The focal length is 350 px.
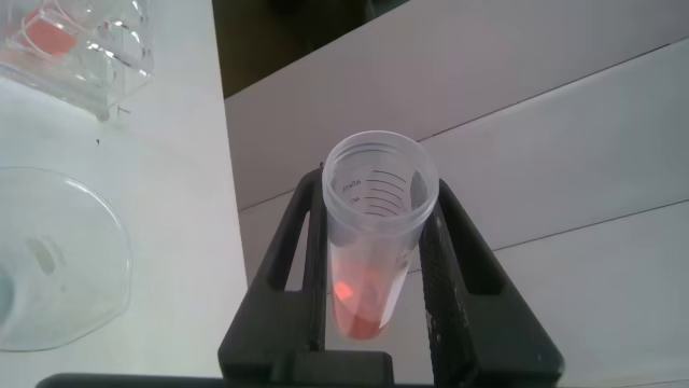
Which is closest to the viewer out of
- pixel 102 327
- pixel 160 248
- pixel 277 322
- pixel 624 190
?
pixel 277 322

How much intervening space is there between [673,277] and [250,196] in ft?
3.965

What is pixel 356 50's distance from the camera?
108.3 centimetres

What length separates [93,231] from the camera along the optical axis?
0.267 metres

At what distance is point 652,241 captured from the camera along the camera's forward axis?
768 mm

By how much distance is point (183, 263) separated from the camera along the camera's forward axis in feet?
1.091

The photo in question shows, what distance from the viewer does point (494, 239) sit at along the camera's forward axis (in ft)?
3.152

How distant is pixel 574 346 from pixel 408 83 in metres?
0.795

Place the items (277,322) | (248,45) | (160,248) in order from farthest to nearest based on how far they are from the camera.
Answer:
(248,45), (160,248), (277,322)

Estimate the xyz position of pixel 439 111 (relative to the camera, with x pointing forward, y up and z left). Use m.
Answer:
(1.076, 0.266, -0.302)

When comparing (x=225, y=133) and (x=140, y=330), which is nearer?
(x=140, y=330)

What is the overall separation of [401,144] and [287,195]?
3.925 ft

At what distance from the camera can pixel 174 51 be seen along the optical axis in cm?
42.5

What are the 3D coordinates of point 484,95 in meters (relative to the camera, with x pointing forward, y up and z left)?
(1.031, 0.303, -0.424)

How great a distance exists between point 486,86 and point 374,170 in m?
1.036

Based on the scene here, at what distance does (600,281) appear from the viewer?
2.473ft

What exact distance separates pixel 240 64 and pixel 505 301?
92.65 inches

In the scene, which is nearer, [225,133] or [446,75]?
[225,133]

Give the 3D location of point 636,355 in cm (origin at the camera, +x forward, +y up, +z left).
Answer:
(61.5, -27.9, -52.5)

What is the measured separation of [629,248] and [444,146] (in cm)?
52.6

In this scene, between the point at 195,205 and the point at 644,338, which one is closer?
the point at 195,205

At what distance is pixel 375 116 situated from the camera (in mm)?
1131

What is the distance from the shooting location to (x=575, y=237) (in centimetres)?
87.1
